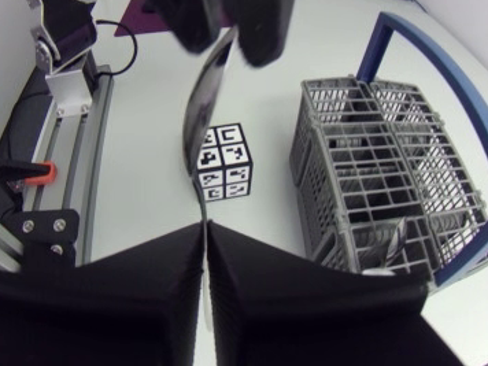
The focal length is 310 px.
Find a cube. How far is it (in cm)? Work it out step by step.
Position in the image: (224, 158)
Endpoints: (218, 126), (229, 197)
Span in the image = √((229 - 218)² + (197 - 126)²) = 72 px
Real span ≈ 8.1 cm
Depth = focal length × real span / span in the image = 310 × 8.1 / 72 = 34.9 cm
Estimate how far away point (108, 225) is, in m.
0.34
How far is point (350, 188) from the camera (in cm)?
23.0
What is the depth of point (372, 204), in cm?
22.1
